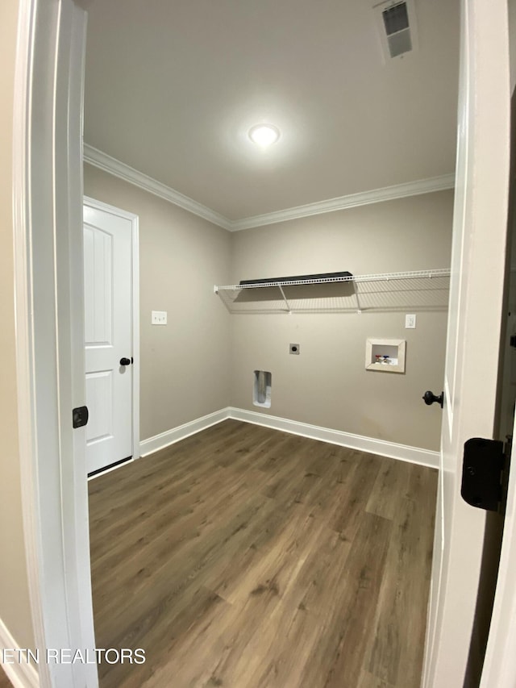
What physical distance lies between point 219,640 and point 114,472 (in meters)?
1.57

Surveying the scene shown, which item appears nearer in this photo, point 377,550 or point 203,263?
point 377,550

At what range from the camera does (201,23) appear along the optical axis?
1.18 m

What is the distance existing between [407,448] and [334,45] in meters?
2.80

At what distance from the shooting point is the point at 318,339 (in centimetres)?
292

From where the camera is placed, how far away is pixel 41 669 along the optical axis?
0.80m

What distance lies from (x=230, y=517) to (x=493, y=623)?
1.68m

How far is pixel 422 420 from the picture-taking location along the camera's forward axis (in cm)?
245

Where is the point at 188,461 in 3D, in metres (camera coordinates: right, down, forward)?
(-0.62, 1.04, 2.46)

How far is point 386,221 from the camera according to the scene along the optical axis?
8.38 ft

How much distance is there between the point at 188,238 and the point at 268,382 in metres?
1.85

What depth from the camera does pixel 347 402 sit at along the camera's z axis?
9.16 feet

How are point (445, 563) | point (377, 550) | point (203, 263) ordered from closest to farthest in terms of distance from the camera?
point (445, 563), point (377, 550), point (203, 263)

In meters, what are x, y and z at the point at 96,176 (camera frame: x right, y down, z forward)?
(-1.24, -1.28, 2.13)

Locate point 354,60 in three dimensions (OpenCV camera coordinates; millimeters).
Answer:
(458, -1345, 1324)

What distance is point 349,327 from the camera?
2756 mm

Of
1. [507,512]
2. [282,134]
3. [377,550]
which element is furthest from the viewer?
[282,134]

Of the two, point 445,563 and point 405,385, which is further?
point 405,385

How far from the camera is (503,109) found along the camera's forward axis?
0.35 metres

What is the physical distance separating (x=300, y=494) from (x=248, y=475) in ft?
1.47

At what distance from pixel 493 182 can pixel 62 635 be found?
1.42 meters

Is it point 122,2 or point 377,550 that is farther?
point 377,550

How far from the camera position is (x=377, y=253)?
8.52 ft
